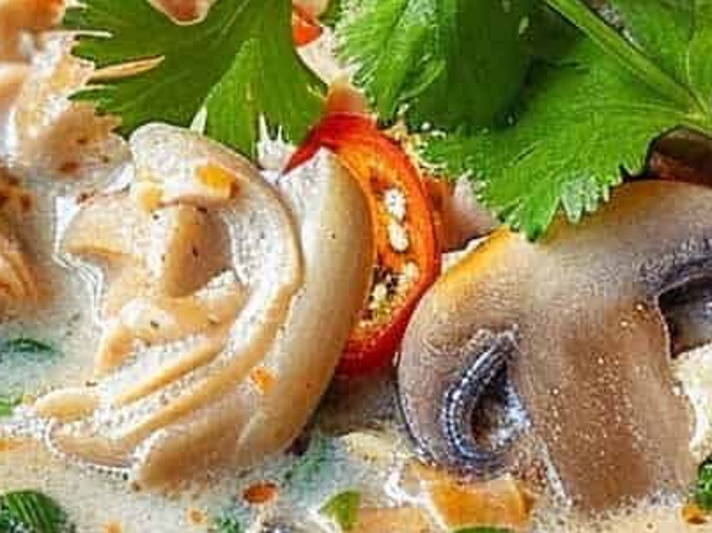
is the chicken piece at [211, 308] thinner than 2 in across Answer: Yes.
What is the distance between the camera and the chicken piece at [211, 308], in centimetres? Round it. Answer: Approximately 37 cm.
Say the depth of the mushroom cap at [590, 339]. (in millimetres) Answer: Approximately 365 mm.
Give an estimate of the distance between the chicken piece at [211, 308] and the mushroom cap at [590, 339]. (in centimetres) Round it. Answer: Approximately 3 cm.
